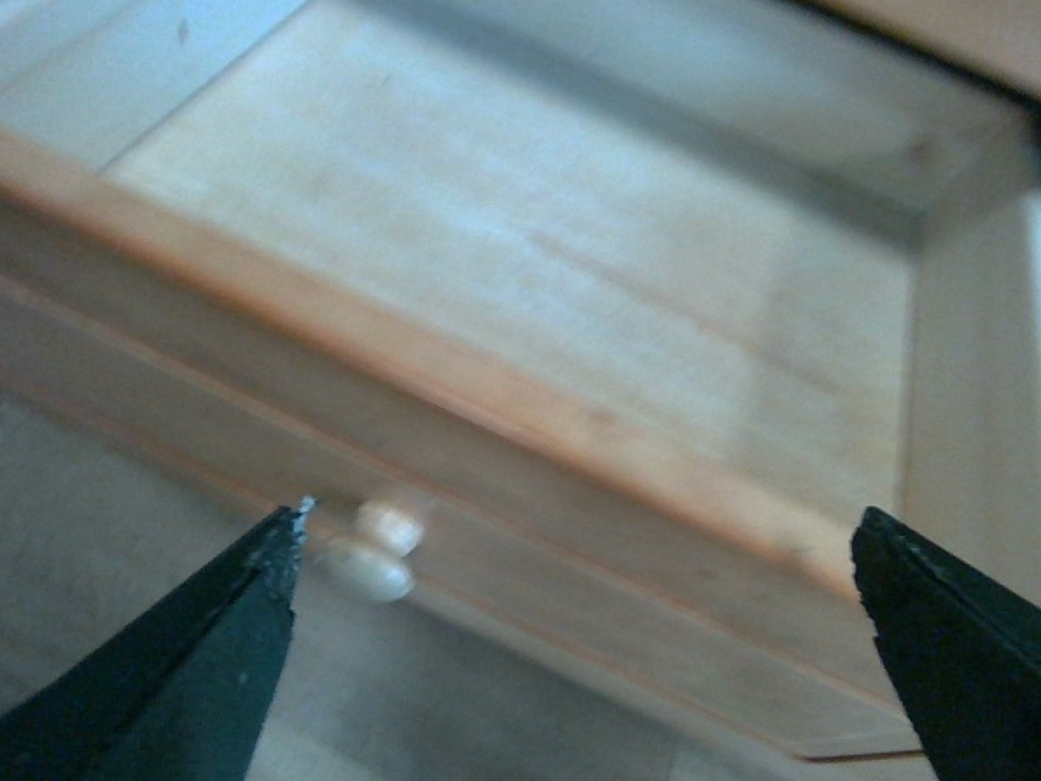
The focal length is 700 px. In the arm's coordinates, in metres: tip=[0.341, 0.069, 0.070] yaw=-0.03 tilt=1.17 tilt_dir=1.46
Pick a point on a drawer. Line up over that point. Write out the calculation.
Drawer: at (567, 237)
Where the gripper would land: (445, 707)
Error right in the image ≈ 0.039 m
Error up in the image ≈ 0.188 m
Image right, in the arm's axes = (cos(yaw), sin(yaw)) = (cos(-0.03), sin(-0.03)) = (1.000, -0.030)
Image up, in the arm's axes = (-sin(yaw), cos(yaw)) = (0.030, 1.000)
Move = error right × image right + error up × image up = 0.039 × (1.000, -0.030) + 0.188 × (0.030, 1.000) = (0.045, 0.187) m
Goal = tip + move = (0.341, 0.069) + (0.045, 0.187) = (0.386, 0.256) m
Distance to move = √(0.045² + 0.187²) = 0.192 m
Lined up already (within 0.02 m)? 0.192 ≥ 0.02, so no
